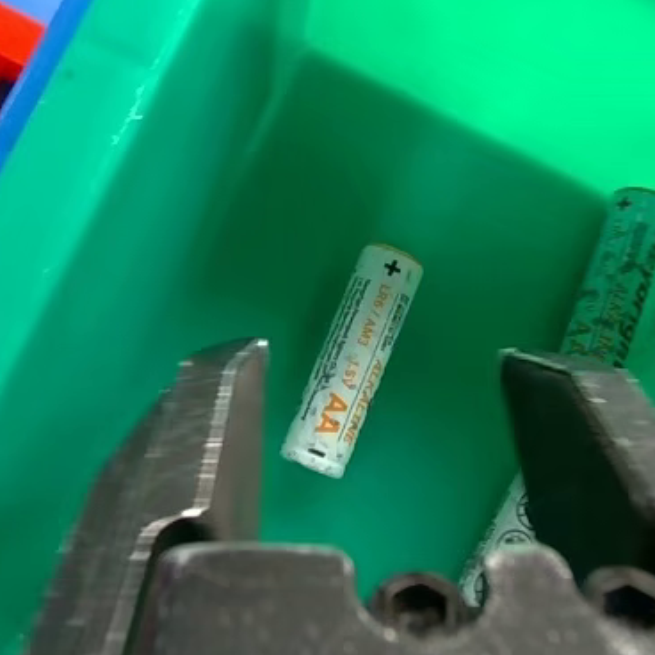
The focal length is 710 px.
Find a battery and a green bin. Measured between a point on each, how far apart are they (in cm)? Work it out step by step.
Battery: at (365, 328), depth ≈ 15.4 cm
Green bin: at (278, 97), depth ≈ 16.1 cm
Difference in the image plane ≈ 5.7 cm
Depth difference = 16.1 − 15.4 = 0.7 cm
Distance = √(difference in the image plane² + depth difference²) = √(5.7² + 0.7²) = 5.7 cm
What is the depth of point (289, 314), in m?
0.159
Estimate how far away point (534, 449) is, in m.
0.091
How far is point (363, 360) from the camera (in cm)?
15.3
